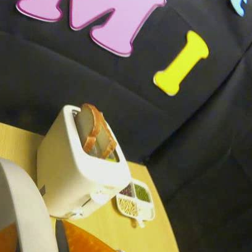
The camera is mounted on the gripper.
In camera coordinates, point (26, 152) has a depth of 16 inches.
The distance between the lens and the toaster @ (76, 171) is 11 inches.
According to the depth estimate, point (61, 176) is 12 inches from the camera.
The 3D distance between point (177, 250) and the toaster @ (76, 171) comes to 19 inches.
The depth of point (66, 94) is 22 inches.
